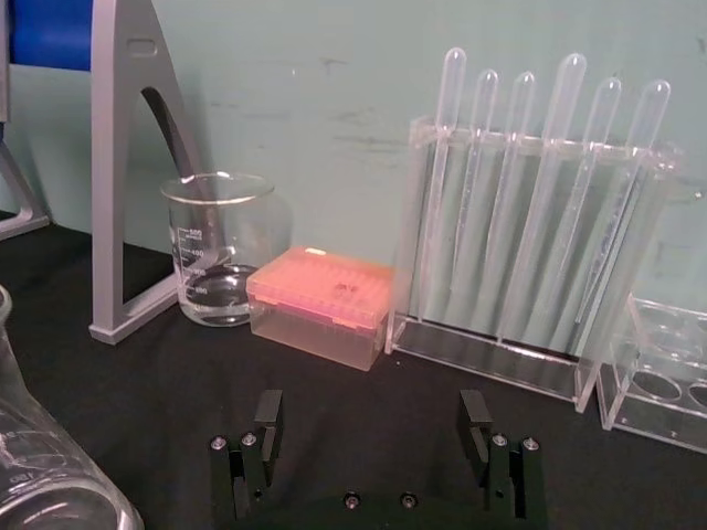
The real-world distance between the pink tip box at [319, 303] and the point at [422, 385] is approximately 10.2 centimeters.
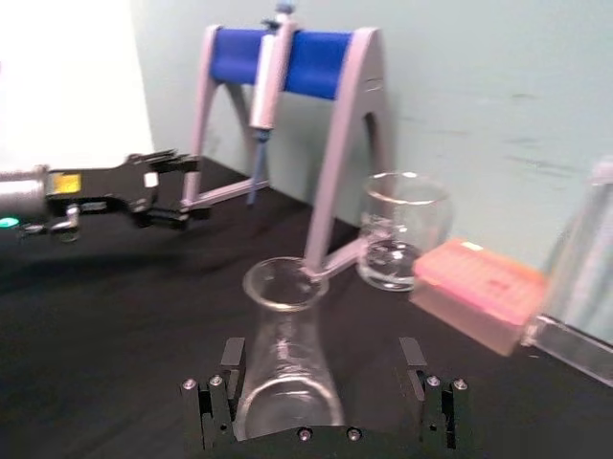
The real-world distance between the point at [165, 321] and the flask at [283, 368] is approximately 20.1 centimeters.
